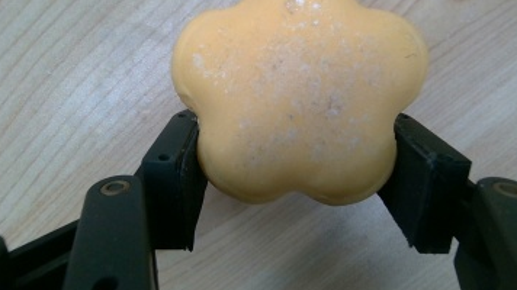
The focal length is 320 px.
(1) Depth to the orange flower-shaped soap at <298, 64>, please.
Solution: 7 centimetres
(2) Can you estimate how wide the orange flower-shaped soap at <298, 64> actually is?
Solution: 6 centimetres
